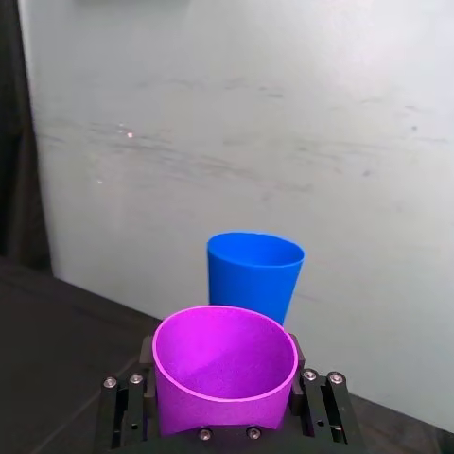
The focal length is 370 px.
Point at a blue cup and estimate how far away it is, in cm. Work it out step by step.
Position in the image: (253, 267)
Edges: (208, 260), (294, 284)
Size in the image = sqrt((294 - 208)^2 + (284 - 260)^2) = 89 px
Physical size ≈ 5.4 cm
Distance from the camera = focal length * physical size / size in the image = 370 * 5.4 / 89 = 22.4 cm
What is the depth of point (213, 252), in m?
0.230
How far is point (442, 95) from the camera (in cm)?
47.9
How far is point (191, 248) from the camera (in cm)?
74.8
